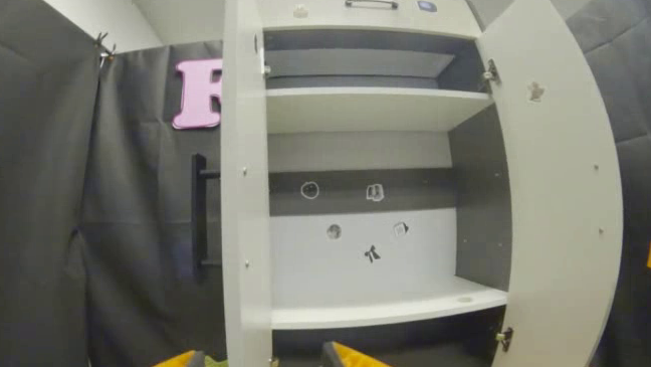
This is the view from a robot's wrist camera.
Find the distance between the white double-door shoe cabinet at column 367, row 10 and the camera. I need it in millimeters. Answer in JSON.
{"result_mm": 260}
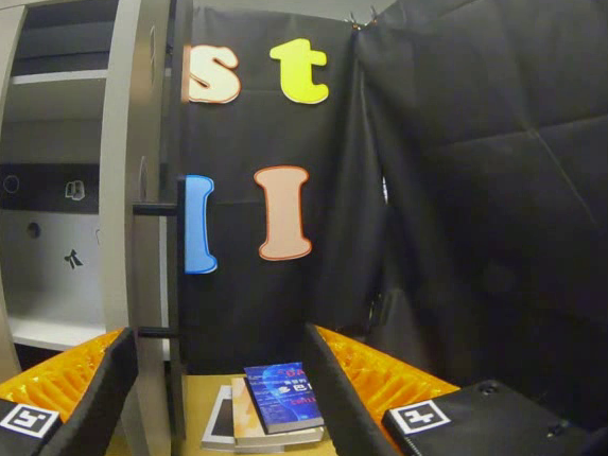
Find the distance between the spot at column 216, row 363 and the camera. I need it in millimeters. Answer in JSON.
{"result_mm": 892}
